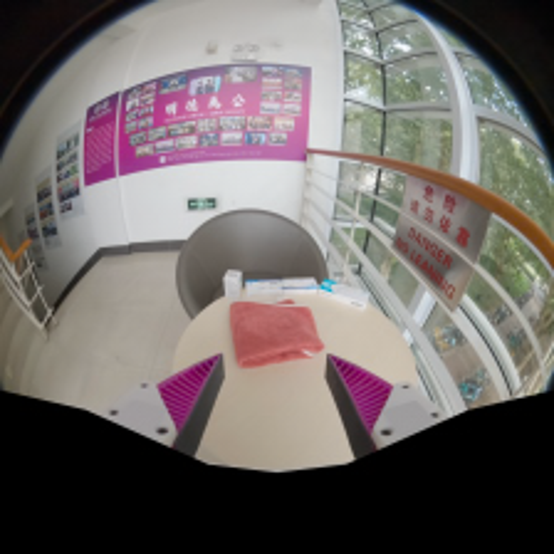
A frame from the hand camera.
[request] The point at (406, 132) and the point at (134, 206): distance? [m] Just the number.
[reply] 3.25
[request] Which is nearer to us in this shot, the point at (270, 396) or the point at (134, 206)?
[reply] point at (270, 396)
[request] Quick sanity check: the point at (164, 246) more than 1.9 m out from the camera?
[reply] Yes
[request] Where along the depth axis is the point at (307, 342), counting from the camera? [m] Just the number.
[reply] 0.45
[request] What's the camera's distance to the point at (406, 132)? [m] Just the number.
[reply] 1.61
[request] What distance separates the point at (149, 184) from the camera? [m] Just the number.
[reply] 1.99
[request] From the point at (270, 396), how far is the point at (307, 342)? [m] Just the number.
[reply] 0.14
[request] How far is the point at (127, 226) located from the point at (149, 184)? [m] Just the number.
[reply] 0.65
